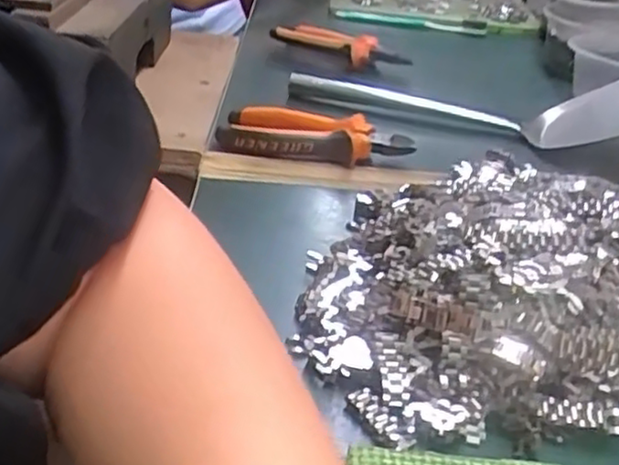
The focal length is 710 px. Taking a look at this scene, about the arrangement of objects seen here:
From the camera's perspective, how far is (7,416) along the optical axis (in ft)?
0.650

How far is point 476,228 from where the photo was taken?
1.412 ft

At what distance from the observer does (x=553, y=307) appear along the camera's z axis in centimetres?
37.2

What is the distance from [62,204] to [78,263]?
19mm

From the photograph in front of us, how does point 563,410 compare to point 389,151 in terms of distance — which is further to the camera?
point 389,151

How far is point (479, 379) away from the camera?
34.7 centimetres

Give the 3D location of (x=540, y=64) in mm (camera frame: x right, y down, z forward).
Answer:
(289, -210, 903)

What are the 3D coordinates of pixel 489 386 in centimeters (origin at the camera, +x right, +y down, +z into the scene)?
(8.7, 7.4, 34.6)

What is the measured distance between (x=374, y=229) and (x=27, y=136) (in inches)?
10.82

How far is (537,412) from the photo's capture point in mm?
338

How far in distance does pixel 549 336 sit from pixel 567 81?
50.4 cm

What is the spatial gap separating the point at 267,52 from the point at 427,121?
285 millimetres

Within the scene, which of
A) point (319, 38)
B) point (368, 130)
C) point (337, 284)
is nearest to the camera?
point (337, 284)

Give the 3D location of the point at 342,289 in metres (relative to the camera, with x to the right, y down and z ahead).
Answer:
(0.019, 0.033, 0.407)

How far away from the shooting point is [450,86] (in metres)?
1.014

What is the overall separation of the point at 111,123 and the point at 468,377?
0.209m

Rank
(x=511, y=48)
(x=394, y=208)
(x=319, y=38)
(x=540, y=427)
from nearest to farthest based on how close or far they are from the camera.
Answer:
(x=540, y=427)
(x=394, y=208)
(x=319, y=38)
(x=511, y=48)

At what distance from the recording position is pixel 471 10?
1.010 meters

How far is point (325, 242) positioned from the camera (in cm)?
46.2

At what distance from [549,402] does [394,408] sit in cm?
7.4

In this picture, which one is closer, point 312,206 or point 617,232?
point 617,232

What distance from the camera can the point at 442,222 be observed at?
0.449 m

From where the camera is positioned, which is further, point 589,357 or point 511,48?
point 511,48
